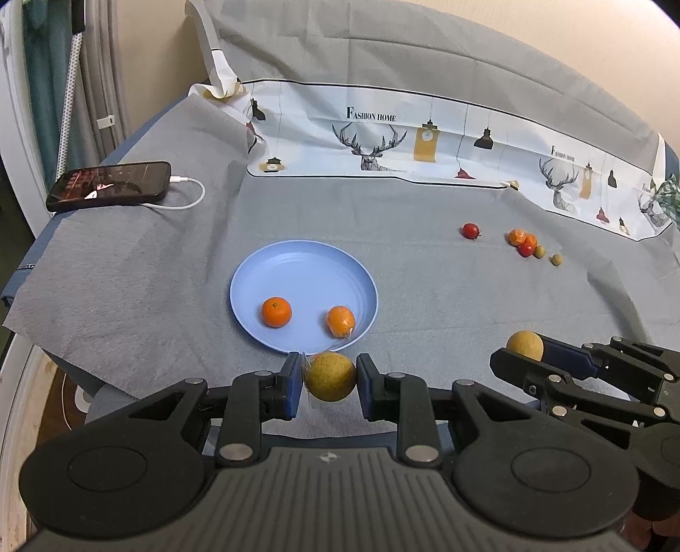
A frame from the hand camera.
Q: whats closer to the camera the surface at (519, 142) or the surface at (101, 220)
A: surface at (101, 220)
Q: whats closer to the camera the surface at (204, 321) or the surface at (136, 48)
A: surface at (204, 321)
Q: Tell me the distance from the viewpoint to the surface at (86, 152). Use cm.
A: 64.7
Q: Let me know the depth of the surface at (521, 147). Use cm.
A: 72.2
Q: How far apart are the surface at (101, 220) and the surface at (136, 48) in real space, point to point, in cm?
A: 85.0
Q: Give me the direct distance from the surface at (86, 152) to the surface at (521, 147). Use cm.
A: 125.0
